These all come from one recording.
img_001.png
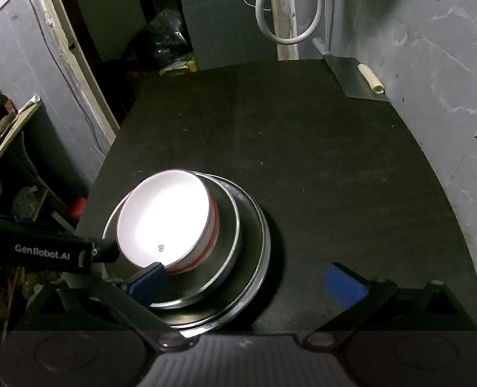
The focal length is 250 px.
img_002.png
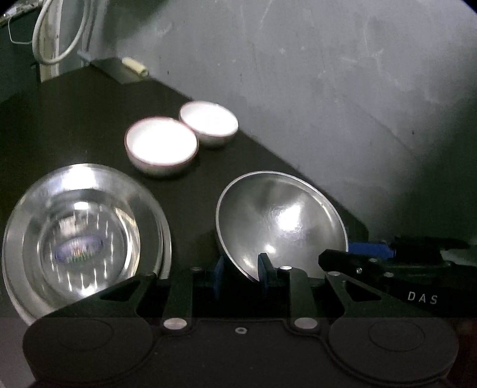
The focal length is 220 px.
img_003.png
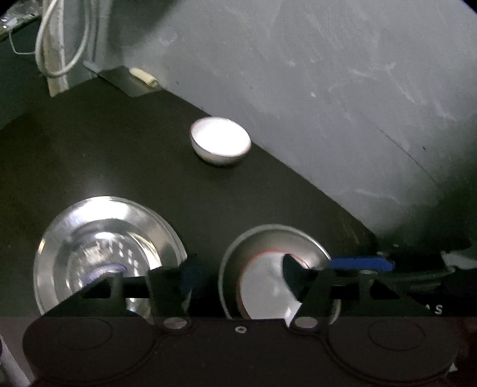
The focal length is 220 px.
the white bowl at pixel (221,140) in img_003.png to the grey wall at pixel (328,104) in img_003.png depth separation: 4.8 centimetres.
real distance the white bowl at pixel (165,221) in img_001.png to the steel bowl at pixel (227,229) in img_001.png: 4.8 centimetres.
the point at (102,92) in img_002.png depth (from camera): 31.3 centimetres.
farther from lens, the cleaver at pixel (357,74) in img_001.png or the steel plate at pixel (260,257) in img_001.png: The cleaver.
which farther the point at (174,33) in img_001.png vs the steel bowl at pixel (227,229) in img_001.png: The point at (174,33) in img_001.png.
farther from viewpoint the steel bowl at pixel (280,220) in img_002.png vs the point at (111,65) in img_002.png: The point at (111,65) in img_002.png.
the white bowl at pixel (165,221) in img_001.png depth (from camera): 18.2 centimetres.
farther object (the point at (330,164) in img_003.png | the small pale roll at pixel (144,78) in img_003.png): The small pale roll at pixel (144,78) in img_003.png.
